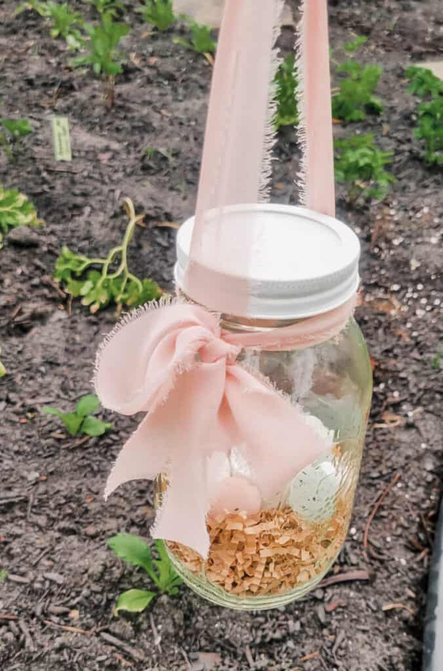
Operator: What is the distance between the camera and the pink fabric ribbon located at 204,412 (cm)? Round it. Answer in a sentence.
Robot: It's about 38 cm away.
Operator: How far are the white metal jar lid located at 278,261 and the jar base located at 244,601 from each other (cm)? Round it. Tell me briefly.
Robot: Just about 19 cm.
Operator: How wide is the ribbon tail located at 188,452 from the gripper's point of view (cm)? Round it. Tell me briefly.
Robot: 3 cm wide.
